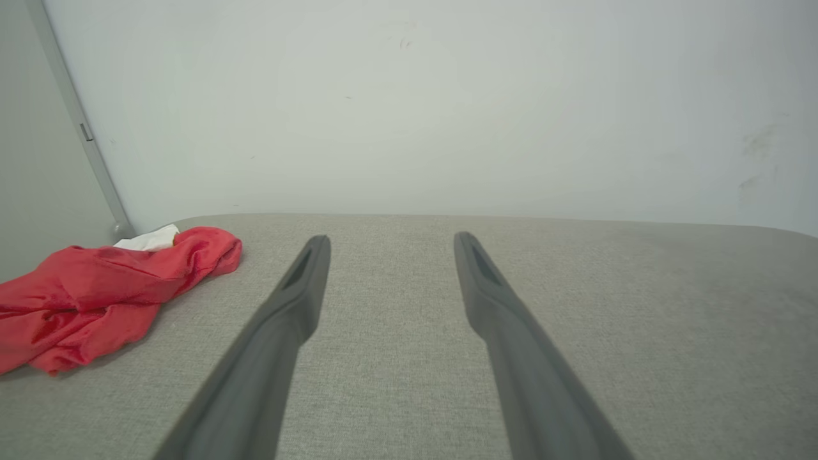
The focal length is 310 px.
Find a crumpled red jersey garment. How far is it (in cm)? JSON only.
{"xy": [96, 287], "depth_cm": 24.6}
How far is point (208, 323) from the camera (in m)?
0.280
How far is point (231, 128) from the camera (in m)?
0.634
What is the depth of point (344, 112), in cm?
61.4
